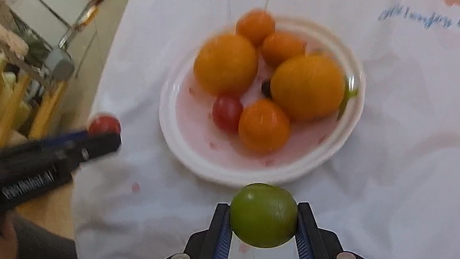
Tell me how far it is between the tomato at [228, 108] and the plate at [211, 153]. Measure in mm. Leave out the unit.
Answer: 43
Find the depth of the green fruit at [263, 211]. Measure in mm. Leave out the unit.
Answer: 110
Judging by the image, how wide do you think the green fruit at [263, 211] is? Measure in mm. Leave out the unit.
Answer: 30
